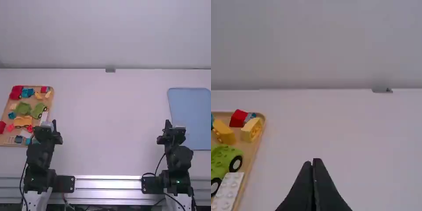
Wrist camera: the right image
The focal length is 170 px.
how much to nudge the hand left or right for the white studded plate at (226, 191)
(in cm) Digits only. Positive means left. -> 13.1
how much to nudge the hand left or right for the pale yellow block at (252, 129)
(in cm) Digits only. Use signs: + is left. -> 12.4
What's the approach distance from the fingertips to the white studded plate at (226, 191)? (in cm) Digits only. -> 10.6
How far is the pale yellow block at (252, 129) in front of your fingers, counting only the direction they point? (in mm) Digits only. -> 226
